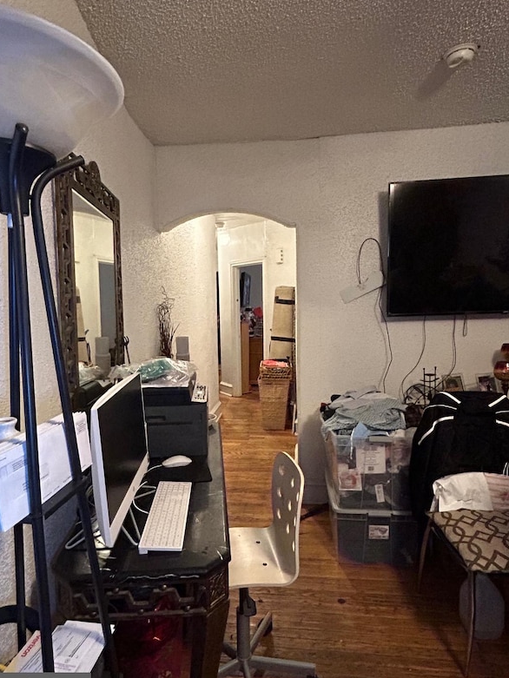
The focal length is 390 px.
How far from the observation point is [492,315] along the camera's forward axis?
2.46m

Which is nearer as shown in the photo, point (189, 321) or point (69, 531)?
point (69, 531)

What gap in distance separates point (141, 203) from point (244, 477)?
2143mm

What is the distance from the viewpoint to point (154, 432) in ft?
5.42

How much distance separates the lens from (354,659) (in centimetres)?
156

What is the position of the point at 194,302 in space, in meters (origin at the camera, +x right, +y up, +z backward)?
(-0.58, 0.35, -3.76)

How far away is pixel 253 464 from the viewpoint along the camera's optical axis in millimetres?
3376

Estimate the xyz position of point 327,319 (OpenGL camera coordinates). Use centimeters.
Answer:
(48, 13, -259)

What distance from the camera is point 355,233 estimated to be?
252 centimetres

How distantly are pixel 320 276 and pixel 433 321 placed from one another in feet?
2.52

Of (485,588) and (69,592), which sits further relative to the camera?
(485,588)

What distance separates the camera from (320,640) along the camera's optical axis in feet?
5.39

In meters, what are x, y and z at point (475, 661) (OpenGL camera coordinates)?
(0.87, -1.26, -1.55)

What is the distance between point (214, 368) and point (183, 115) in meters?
3.20

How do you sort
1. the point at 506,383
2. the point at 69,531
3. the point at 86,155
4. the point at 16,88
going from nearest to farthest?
the point at 16,88 < the point at 69,531 < the point at 86,155 < the point at 506,383

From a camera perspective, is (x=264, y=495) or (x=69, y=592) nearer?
(x=69, y=592)

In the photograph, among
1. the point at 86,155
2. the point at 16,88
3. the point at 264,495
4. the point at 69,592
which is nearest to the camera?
the point at 16,88

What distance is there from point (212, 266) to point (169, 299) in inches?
77.9

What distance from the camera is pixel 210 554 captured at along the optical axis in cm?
104

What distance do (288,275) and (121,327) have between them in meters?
3.50

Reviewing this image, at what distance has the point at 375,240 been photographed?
2.51 meters

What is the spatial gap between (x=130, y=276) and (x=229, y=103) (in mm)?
1042

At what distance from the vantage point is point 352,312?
257cm
